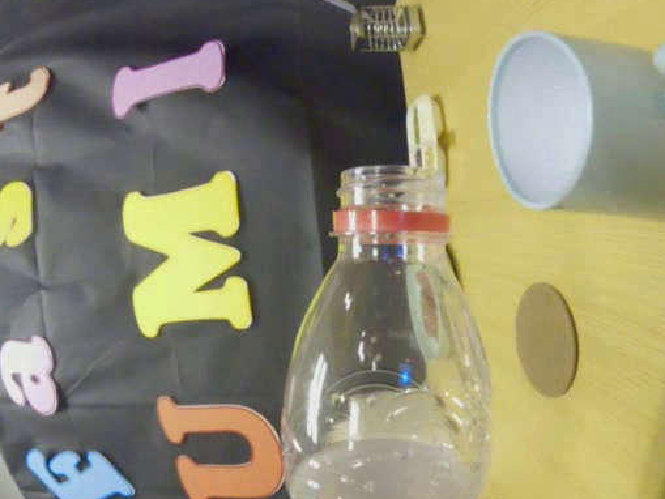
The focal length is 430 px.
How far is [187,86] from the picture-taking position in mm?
884

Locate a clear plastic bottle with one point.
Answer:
(386, 430)

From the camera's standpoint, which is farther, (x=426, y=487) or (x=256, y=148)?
(x=256, y=148)

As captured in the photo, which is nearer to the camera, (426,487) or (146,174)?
(426,487)

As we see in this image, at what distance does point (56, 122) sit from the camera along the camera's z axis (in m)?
0.926

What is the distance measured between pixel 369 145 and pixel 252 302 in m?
0.426

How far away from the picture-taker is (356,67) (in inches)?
33.47

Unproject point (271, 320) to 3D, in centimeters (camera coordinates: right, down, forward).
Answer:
(-12.5, 16.0, 84.3)

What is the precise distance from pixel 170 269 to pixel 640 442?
34.56 inches

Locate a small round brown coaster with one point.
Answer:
(546, 340)

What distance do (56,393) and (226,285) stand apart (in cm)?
61.6

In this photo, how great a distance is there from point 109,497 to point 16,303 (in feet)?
2.192

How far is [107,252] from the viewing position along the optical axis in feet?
2.942

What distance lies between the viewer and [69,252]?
91.1 centimetres

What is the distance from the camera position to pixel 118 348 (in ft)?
2.913

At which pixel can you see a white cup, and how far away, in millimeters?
(622,127), 110 millimeters

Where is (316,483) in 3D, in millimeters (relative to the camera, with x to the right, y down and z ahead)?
(-5, 67, 93)

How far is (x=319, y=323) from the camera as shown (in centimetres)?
10.5

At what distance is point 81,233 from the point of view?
2.978 feet

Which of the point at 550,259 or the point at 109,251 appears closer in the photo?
the point at 550,259
